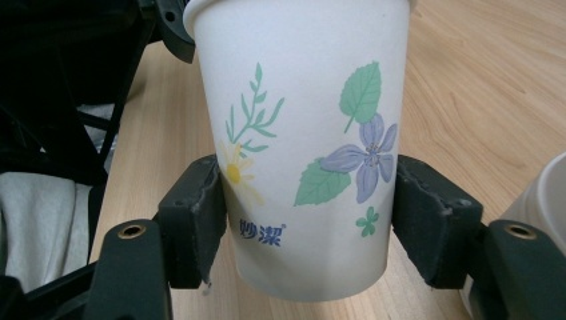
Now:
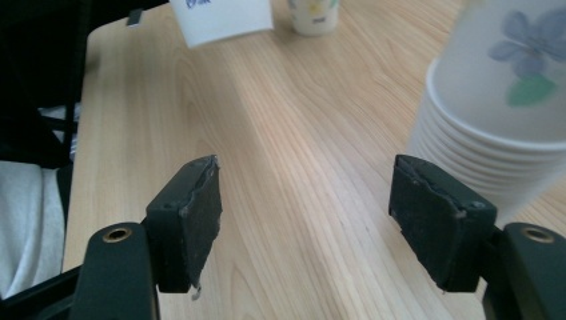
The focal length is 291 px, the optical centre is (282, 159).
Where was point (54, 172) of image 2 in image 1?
[86, 192]
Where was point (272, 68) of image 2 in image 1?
hidden
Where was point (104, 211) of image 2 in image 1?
hidden
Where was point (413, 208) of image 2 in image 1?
on the gripper
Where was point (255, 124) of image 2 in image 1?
hidden
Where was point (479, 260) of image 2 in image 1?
on the gripper
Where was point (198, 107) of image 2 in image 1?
hidden
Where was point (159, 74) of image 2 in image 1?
[201, 102]
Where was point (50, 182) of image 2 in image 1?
[81, 203]
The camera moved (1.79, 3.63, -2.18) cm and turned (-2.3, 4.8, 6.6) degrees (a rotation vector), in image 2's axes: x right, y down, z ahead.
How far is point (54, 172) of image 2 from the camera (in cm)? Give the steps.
Match in image 1: (86, 192)
Lens distortion: small
With the camera's turn undone = (86, 192) rotated by (2.3, -4.8, -6.6) degrees = (54, 207)
Parallax in y = 207 - 172 = 35 px
Pixels from centre = 207 - 159 = 48 px
Depth = (focal length · move down - pixels from centre · move ahead) / parallax = (291 · 3.63 - 48 · (-2.18)) / 35 = (1056.33 - (-104.64)) / 35 = 1160.97 / 35 = 33.2 cm
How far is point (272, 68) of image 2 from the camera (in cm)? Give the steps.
Match in image 1: hidden, so can't triangulate
Estimated depth ≈ 31.9 cm
